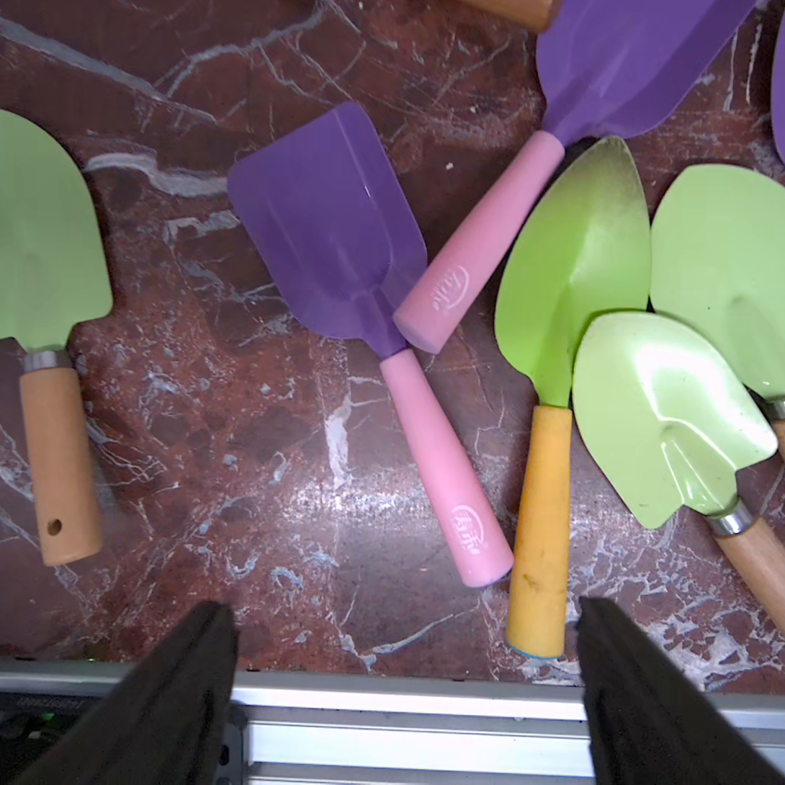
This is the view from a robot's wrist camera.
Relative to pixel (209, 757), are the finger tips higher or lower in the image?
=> higher
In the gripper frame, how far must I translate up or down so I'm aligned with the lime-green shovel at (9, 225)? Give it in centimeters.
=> up by 3.6
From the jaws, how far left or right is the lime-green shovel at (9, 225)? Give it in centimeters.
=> left by 18.1
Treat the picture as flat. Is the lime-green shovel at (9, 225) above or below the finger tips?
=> above
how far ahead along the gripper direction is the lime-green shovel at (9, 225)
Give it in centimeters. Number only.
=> 16.1
